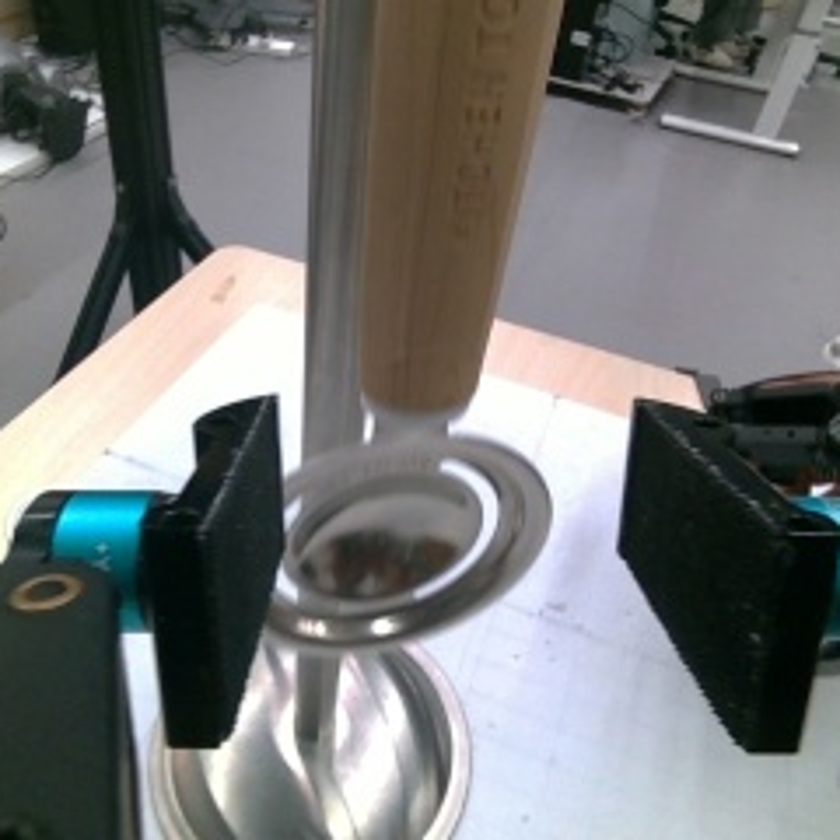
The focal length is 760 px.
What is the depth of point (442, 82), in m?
0.096
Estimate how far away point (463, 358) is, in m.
0.121
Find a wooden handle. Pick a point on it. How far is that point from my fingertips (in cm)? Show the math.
Where the fingertips would meet: pixel (446, 470), depth ≈ 11.4 cm
Wooden handle: pixel (460, 50), depth ≈ 9.4 cm
Ahead = object depth - fingertip depth = 9.4 - 11.4 = -2.0 cm
Right of the fingertips ≈ 0.0 cm
Down from the fingertips ≈ -5.3 cm
Straight-line distance = √(ahead² + right² + down²) = √((-2.0)² + 0.0² + (-5.3)²) = 5.7 cm
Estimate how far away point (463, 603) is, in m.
0.179
